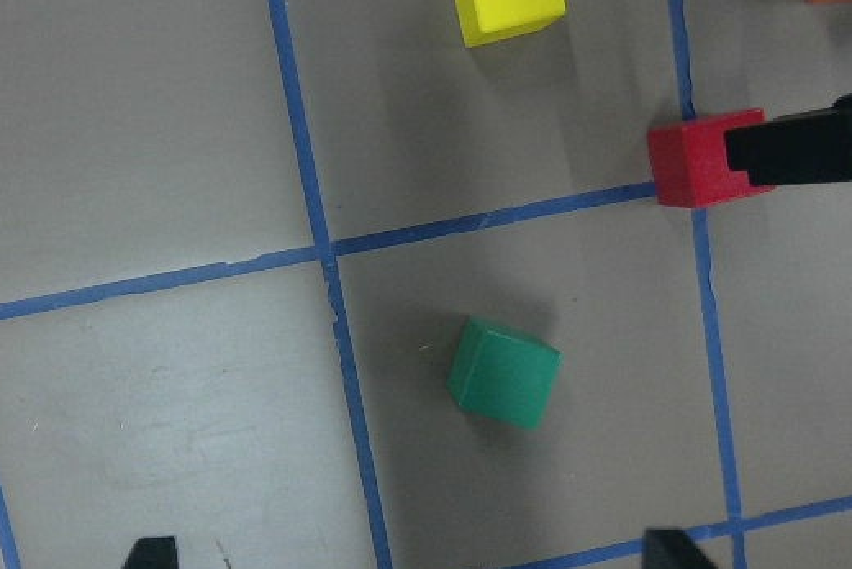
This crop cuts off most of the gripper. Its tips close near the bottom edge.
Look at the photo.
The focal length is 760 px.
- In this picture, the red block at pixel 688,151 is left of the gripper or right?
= right
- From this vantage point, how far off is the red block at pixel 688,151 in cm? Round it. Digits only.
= 43
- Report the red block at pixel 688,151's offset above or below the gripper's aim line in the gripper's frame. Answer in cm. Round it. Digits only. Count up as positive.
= 10
